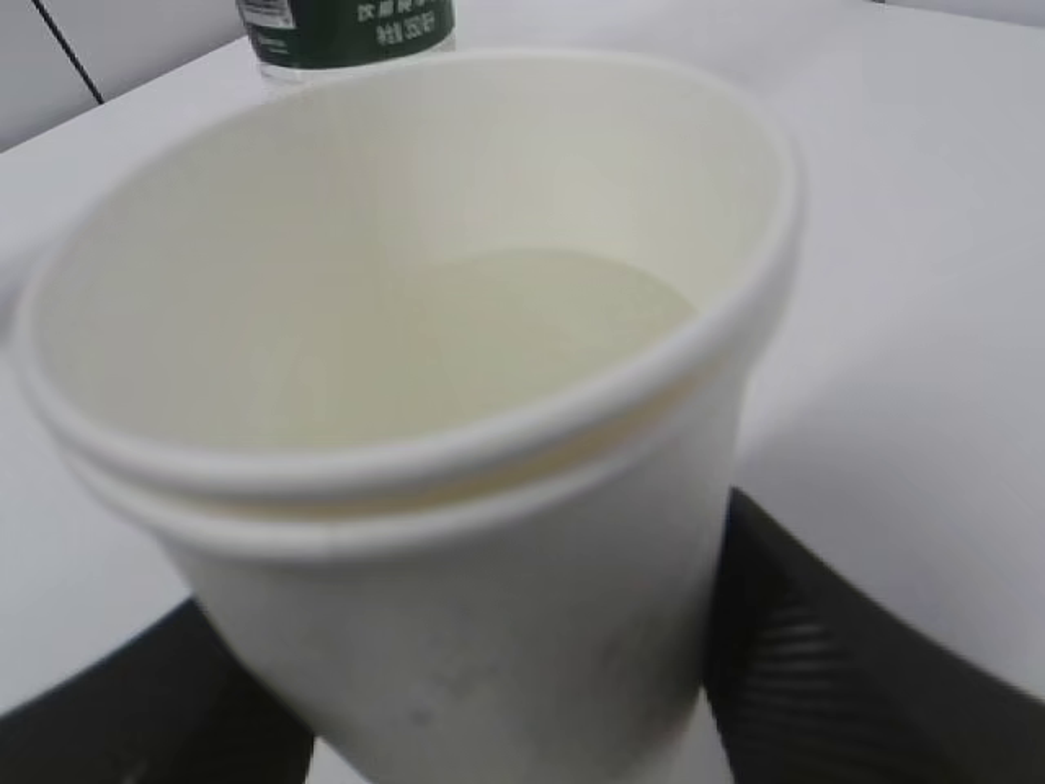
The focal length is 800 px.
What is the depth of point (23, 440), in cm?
29.9
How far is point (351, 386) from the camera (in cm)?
12.0
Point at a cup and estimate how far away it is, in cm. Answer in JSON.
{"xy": [474, 600], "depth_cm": 6.7}
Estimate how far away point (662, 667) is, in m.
0.093
